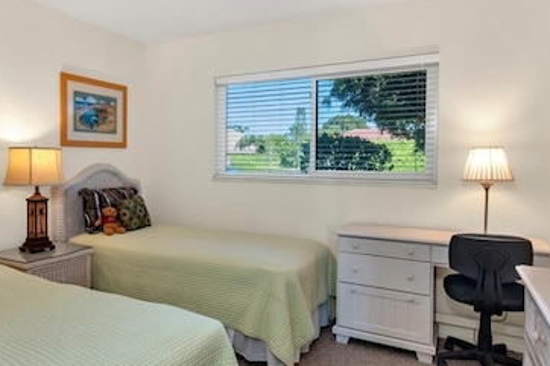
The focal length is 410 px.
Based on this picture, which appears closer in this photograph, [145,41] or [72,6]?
[72,6]

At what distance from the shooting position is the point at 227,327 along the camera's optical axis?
8.52 feet

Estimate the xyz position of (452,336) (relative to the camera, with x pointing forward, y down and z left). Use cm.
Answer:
(312, 110, -123)

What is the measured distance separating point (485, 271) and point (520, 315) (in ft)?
2.54

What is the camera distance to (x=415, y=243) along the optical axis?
2786 millimetres

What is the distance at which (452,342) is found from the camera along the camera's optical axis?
2934 mm

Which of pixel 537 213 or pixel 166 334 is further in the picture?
pixel 537 213

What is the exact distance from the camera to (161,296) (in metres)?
2.72

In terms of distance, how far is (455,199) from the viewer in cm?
314

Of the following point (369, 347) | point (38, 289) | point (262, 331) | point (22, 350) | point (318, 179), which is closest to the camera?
point (22, 350)

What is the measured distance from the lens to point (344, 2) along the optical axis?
3196 mm

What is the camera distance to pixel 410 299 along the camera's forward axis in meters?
2.82

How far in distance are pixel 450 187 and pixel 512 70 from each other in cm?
86

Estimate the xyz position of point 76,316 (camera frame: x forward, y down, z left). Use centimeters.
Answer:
(156, 54, 80)

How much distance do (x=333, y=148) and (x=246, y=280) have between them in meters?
1.52

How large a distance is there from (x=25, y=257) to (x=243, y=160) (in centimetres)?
206

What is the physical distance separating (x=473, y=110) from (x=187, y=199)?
2.51m

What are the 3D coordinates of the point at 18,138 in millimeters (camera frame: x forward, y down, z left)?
(2812, -325, 1899)

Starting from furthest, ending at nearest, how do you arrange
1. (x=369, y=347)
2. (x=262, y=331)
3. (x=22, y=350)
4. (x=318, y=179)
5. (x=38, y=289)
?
(x=318, y=179), (x=369, y=347), (x=262, y=331), (x=38, y=289), (x=22, y=350)

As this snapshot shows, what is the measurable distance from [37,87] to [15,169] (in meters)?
0.76

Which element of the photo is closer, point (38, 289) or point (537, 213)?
point (38, 289)

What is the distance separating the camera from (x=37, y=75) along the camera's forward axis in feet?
9.64

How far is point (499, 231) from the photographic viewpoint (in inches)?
120
